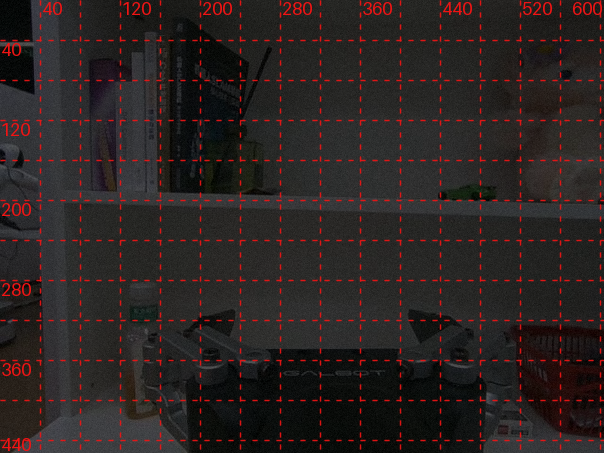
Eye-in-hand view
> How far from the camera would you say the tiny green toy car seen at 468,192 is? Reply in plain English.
Close to 0.529 metres.
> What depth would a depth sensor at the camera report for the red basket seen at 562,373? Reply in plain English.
Roughly 0.541 metres from the viewpoint.
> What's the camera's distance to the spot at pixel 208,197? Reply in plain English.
Depth: 0.504 metres.
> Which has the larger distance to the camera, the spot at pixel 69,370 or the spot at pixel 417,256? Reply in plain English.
I think the spot at pixel 417,256.
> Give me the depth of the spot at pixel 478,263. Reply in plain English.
Approximately 0.705 metres.
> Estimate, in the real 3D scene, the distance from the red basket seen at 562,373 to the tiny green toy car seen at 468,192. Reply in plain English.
My estimate is 0.300 metres.
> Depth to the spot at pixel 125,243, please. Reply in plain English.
It's about 0.687 metres away.
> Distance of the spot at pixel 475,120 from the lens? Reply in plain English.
It's 0.681 metres away.
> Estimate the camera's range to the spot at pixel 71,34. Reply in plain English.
I'd say 0.533 metres.
